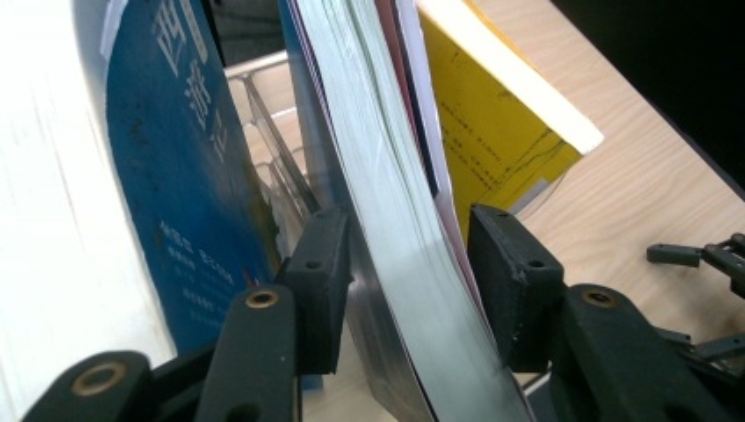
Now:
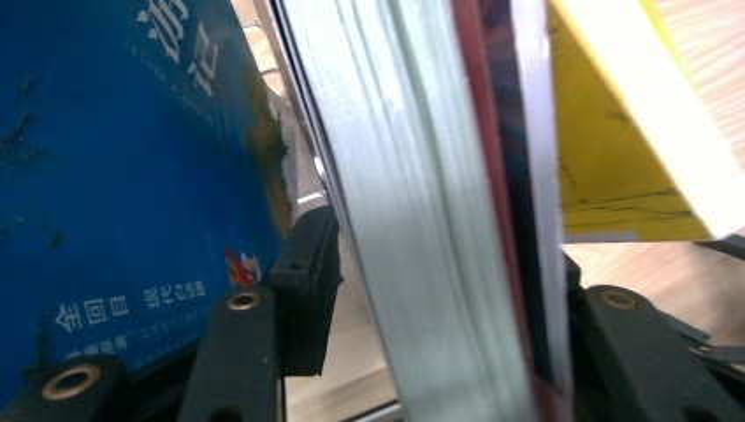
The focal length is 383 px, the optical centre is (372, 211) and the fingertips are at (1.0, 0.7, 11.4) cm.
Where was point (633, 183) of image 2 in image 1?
[527, 137]
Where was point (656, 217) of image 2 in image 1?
[549, 156]
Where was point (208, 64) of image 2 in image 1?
[221, 139]
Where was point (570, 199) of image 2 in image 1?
[499, 172]
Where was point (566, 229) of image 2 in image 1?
[507, 202]
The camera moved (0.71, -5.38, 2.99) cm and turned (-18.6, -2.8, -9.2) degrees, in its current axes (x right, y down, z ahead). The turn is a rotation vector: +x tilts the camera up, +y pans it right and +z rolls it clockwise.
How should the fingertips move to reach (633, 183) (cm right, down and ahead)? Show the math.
Same point in image 1: (527, 137)
Lens distortion: small
Corrected for the turn = (527, 137) rotated by (18.6, 2.8, 9.2) degrees = (591, 24)
Disparity in y = 24 - 183 = -159 px
Pixels from centre = 24 - 211 = -187 px
Depth = (focal length * move down - pixels from centre * move ahead) / disparity = (383 * (-5.38) - (-187) * 2.99) / (-159) = (-2060.54 - (-559.13)) / (-159) = -1501.41 / (-159) = 9.4 cm
Right of the camera = (x - centre x) * depth / focal length = (633 - 372) * 9.4 / 383 = 6.4 cm
Down from the camera = (y - centre y) * depth / focal length = (183 - 211) * 9.4 / 383 = -0.7 cm
Offset = (right, down, depth) - fingertips = (6.4, -0.7, 9.4) - (1.0, 0.7, 11.4) = (5.4, -1.4, -2.0) cm
Between the fingers? no
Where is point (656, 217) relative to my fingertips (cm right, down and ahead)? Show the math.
Same point in image 1: (549, 156)
Lens distortion: small
Corrected for the turn = (549, 156) rotated by (18.6, 2.8, 9.2) degrees = (609, 51)
Disparity in y = 51 - 217 = -166 px
Pixels from centre = 51 - 211 = -160 px
Depth = (focal length * move down - pixels from centre * move ahead) / disparity = (383 * (-5.38) - (-160) * 2.99) / (-166) = (-2060.54 - (-478.4)) / (-166) = -1582.14 / (-166) = 9.5 cm
Right of the camera = (x - centre x) * depth / focal length = (656 - 372) * 9.5 / 383 = 7.0 cm
Down from the camera = (y - centre y) * depth / focal length = (217 - 211) * 9.5 / 383 = 0.1 cm
Offset = (right, down, depth) - fingertips = (7.0, 0.1, 9.5) - (1.0, 0.7, 11.4) = (6.0, -0.6, -1.9) cm
Between the fingers? no
